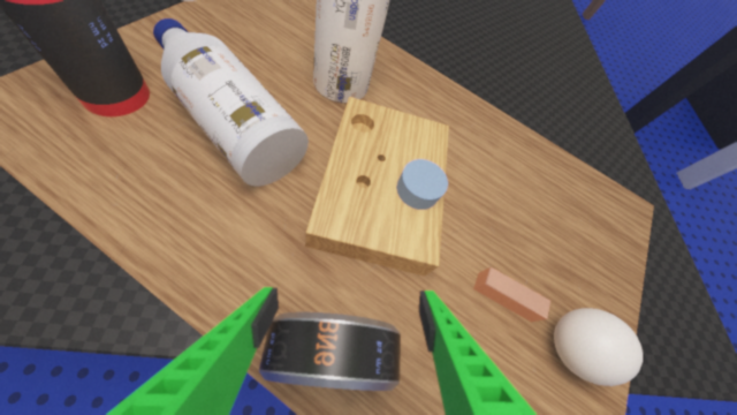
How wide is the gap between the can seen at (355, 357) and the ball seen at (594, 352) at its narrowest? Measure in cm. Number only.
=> 14
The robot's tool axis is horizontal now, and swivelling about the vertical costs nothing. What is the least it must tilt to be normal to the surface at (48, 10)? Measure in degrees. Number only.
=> 0
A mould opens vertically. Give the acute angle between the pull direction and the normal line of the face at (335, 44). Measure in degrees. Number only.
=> 90
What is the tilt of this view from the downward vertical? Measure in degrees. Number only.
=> 30
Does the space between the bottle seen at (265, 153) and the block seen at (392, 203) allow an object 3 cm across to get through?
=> no
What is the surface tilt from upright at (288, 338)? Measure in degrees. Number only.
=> 49
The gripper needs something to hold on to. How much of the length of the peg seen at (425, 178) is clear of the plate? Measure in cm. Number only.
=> 2
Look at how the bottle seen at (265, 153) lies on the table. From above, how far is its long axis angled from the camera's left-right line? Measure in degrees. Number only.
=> 48
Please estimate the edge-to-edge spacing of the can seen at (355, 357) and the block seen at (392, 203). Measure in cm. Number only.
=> 6
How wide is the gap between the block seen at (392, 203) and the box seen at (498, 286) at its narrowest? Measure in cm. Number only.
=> 5
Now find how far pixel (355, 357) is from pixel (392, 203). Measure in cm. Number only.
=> 14
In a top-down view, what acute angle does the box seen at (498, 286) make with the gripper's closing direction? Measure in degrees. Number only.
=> 26
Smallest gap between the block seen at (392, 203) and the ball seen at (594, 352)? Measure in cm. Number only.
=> 11
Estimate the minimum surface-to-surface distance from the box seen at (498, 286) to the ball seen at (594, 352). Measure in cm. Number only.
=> 1
